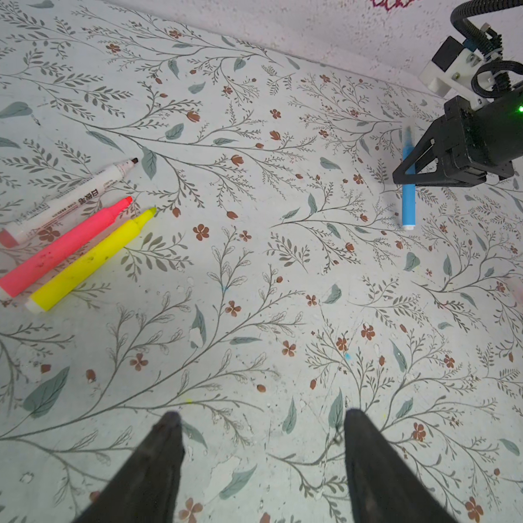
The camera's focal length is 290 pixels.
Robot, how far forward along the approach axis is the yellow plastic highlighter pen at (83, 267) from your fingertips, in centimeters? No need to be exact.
Roughly 15cm.
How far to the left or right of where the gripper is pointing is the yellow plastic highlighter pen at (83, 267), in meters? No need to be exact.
Looks like 0.14m left.
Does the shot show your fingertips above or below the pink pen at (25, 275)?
In the shot, the fingertips are below the pink pen at (25, 275).
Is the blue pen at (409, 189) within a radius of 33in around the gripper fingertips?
yes
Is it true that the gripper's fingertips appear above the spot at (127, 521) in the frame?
Yes.
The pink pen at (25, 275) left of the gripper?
yes
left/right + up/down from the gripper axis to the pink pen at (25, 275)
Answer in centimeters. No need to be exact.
It's 18cm left and 2cm down in the gripper's frame.
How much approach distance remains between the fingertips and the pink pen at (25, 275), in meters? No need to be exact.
Around 0.13m forward.
